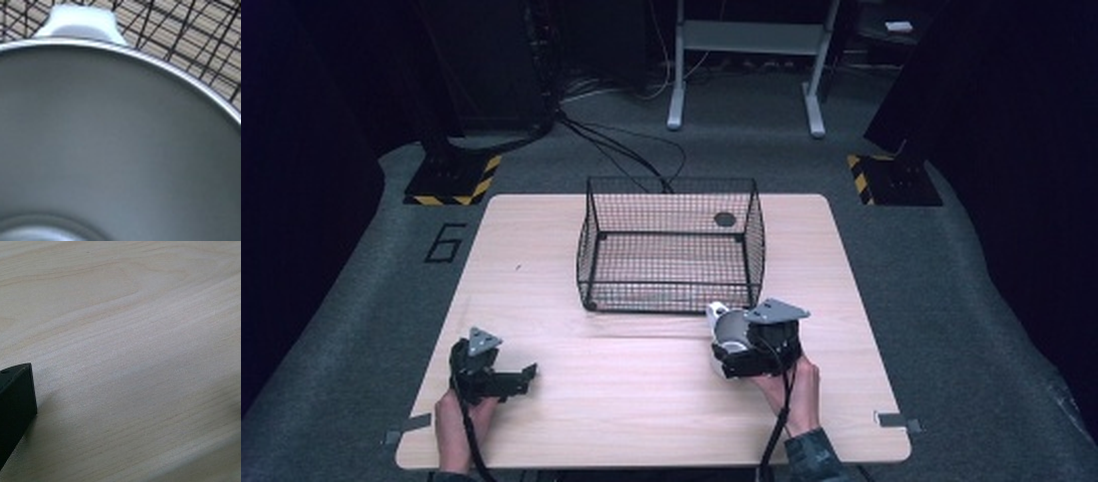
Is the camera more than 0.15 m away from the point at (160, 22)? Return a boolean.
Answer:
True
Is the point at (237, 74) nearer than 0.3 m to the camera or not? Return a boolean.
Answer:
True
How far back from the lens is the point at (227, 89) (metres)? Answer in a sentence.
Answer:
The point at (227, 89) appears at a camera distance of 0.248 m.
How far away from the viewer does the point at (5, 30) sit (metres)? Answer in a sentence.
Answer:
From the viewpoint of this photo, the point at (5, 30) is 0.241 m away.
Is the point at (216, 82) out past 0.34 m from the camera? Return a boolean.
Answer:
False
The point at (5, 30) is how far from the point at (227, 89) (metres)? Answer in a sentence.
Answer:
The estimated distance from the point at (5, 30) to the point at (227, 89) is 0.119 m.
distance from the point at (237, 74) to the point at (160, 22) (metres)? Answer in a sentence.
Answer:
distance from the point at (237, 74) to the point at (160, 22) is roughly 0.050 m
